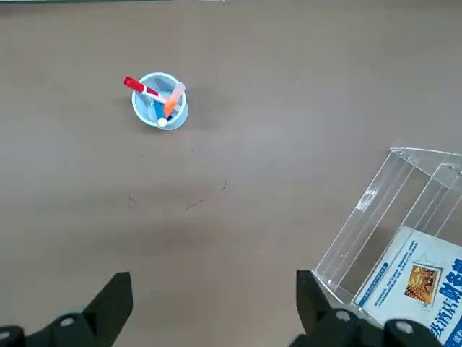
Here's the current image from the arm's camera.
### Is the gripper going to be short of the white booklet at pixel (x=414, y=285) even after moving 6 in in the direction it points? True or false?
true

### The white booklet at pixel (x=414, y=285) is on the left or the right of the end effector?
right

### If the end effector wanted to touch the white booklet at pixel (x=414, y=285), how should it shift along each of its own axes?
11.8 in right, 6.0 in down and 10.7 in forward

